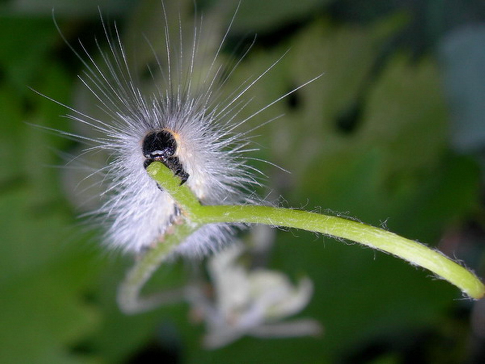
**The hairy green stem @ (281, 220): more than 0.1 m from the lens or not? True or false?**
false

